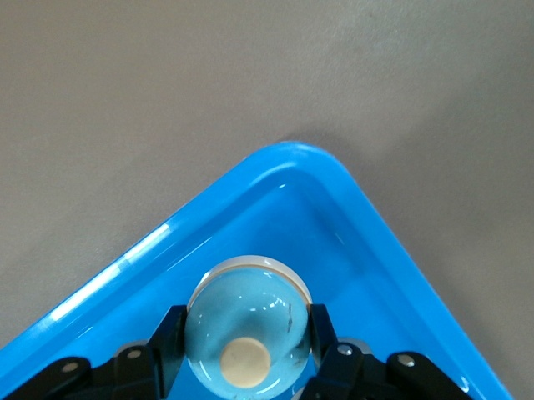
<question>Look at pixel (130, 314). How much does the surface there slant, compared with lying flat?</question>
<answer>4°</answer>
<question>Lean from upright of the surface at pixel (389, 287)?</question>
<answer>16°</answer>
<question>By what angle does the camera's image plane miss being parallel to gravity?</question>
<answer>82°</answer>
